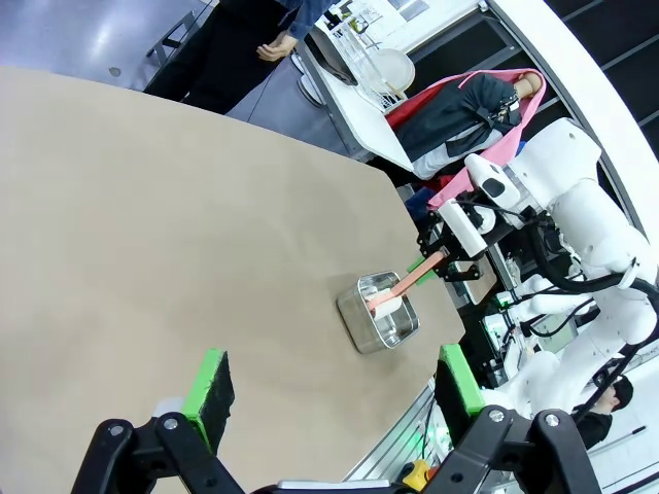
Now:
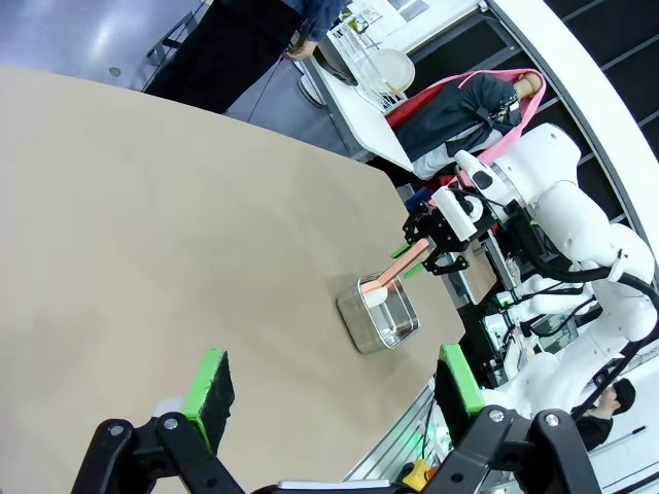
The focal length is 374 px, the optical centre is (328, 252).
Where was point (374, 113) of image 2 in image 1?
[374, 113]
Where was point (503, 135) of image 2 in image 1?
[503, 135]
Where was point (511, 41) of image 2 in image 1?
[511, 41]
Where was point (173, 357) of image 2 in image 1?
[173, 358]
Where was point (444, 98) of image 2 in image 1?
[444, 98]
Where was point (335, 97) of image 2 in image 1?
[335, 97]
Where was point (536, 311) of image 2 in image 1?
[537, 311]
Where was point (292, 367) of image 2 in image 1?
[292, 368]
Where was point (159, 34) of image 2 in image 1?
[158, 34]
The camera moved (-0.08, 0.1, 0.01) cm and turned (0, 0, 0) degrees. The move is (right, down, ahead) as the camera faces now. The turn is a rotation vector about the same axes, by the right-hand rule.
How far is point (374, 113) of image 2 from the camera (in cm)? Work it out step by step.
Same point in image 1: (374, 113)
Lens distortion: too large to triangulate
Estimated depth ~ 163.6 cm
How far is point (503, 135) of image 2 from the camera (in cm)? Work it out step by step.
Same point in image 1: (503, 135)
Lens distortion: too large to triangulate
Estimated depth ~ 182.1 cm
